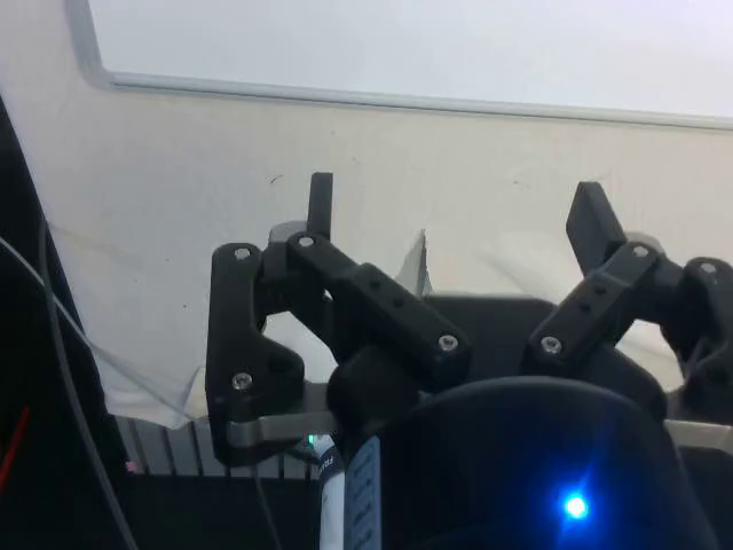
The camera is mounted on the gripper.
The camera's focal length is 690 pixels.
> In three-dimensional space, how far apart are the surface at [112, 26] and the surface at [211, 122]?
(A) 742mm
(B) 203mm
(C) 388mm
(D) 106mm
(D) 106mm
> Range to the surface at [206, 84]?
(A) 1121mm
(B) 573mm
(B) 573mm
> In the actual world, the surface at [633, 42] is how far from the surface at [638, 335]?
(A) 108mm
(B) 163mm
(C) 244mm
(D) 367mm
(D) 367mm
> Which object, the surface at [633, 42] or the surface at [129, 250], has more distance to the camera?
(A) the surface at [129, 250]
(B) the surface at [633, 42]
(A) the surface at [129, 250]
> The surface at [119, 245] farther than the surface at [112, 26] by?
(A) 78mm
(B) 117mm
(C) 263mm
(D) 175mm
(D) 175mm
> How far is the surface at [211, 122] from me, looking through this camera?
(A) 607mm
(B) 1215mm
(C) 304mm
(A) 607mm
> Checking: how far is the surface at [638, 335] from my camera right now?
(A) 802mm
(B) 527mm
(A) 802mm
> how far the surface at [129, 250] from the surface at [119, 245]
11mm
